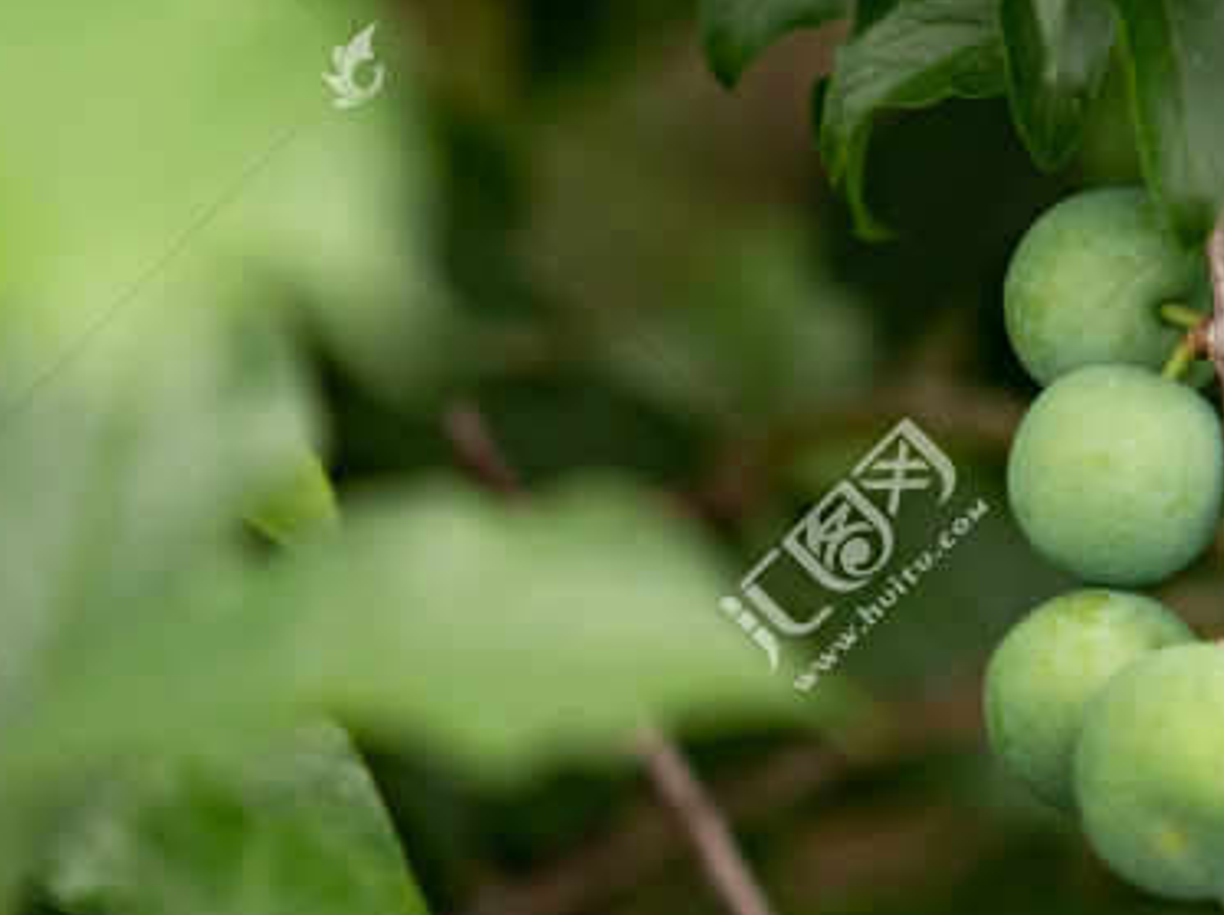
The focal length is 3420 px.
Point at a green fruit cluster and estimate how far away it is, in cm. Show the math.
Location: (1120, 526)
Opposite edges: (1074, 198), (1186, 893)
Size in the image = sqrt((1186 - 1074)**2 + (893 - 198)**2) = 704 px
Actual size ~ 7.3 cm
Distance = focal length * actual size / size in the image = 3420 * 7.3 / 704 = 35.5 cm
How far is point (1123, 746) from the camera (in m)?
0.331
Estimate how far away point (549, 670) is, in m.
0.244
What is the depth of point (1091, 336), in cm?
36.5
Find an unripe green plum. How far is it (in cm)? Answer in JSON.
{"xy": [1199, 769], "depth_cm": 32.7}
